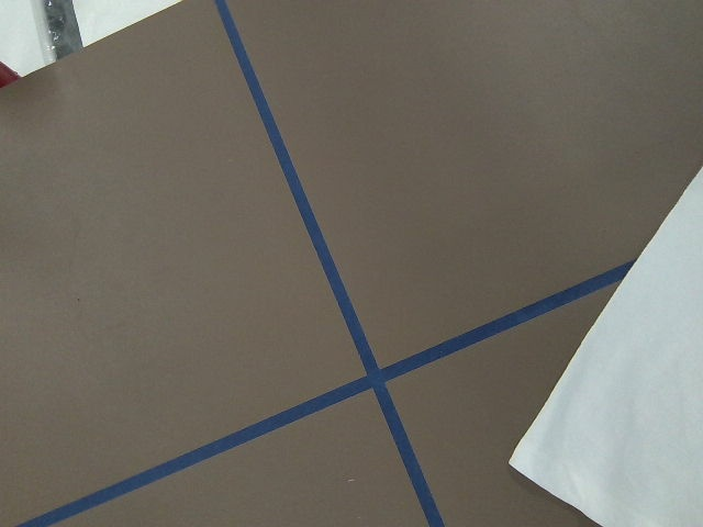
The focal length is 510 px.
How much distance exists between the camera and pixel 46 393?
1.381 ft

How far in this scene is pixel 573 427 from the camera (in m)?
0.36

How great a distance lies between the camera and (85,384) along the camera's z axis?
418mm

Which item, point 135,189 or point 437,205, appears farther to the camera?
point 135,189

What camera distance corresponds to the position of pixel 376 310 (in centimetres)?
39.9

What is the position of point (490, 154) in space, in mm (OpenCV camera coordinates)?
(112, -91, 415)

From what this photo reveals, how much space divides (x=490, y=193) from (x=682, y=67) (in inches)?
7.36

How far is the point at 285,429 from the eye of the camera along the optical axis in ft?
1.27

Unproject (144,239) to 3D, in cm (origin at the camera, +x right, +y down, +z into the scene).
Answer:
(-17.9, -2.3, 44.1)

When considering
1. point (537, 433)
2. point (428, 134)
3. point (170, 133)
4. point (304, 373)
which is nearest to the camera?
point (537, 433)

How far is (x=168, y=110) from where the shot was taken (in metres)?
0.47

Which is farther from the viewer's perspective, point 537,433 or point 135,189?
point 135,189

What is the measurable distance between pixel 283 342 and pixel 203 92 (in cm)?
24.1

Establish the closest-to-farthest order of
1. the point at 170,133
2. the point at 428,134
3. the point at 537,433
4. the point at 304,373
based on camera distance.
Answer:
the point at 537,433
the point at 304,373
the point at 428,134
the point at 170,133

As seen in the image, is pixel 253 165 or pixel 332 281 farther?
pixel 253 165

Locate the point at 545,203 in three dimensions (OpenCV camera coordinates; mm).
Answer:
(151, -49, 399)

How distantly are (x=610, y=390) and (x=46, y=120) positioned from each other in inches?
21.21

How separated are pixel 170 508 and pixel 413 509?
0.600ft

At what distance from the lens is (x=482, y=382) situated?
376 mm

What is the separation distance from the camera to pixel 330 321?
1.318 feet

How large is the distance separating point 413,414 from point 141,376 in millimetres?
220

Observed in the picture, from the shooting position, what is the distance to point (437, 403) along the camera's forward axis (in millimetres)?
377

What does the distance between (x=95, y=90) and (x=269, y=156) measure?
7.54 inches
